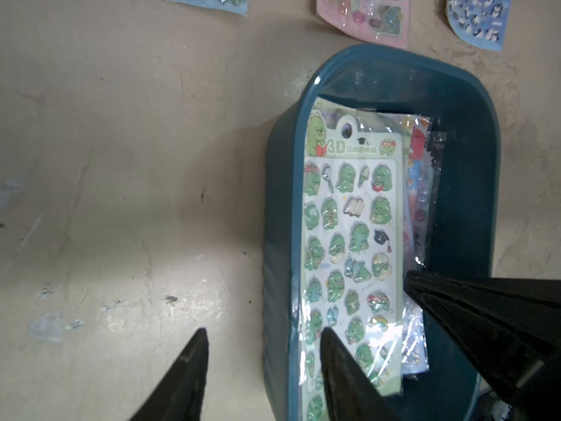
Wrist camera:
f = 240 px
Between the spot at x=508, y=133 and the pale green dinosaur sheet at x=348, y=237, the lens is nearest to the pale green dinosaur sheet at x=348, y=237.
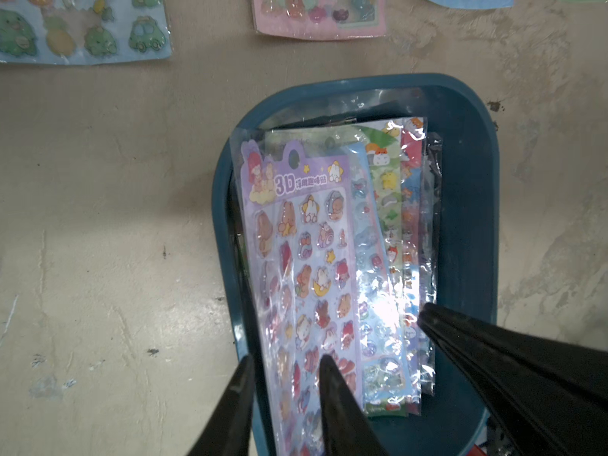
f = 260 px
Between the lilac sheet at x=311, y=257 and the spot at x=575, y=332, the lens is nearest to the lilac sheet at x=311, y=257.
